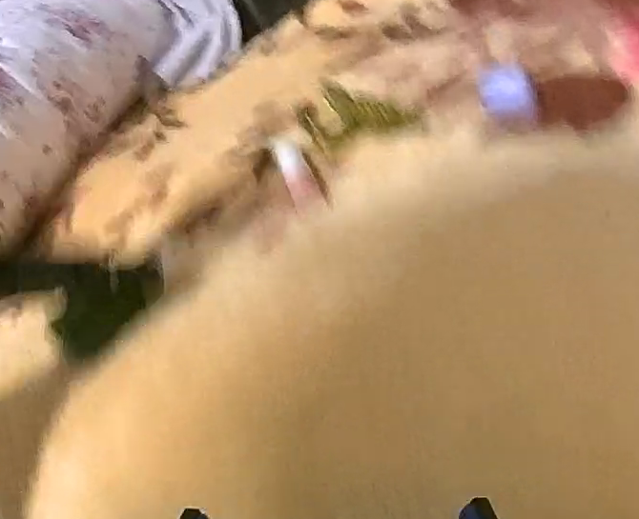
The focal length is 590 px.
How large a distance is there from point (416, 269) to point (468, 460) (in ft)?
0.284

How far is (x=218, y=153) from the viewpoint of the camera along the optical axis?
0.471 m

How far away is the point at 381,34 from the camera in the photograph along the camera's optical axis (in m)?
0.556

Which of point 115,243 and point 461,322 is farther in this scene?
point 115,243

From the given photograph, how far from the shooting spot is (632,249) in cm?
17.9

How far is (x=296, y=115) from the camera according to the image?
463 millimetres

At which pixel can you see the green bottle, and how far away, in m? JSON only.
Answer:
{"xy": [104, 311], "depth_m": 0.283}

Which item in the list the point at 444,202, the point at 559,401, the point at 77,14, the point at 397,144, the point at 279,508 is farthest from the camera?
the point at 77,14

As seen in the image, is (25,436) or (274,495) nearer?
(274,495)

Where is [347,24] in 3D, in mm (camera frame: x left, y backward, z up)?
(-30, -628, 270)

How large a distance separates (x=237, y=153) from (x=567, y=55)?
256 mm

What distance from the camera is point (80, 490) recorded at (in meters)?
0.224

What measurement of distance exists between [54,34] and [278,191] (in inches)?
16.58

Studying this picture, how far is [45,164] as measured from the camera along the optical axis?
1.892 ft

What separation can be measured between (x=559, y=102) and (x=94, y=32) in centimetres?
56.3

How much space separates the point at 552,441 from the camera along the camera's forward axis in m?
0.136

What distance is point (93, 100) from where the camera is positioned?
0.648 metres

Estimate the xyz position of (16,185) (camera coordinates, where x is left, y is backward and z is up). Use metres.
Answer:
(0.304, -0.537, 0.087)
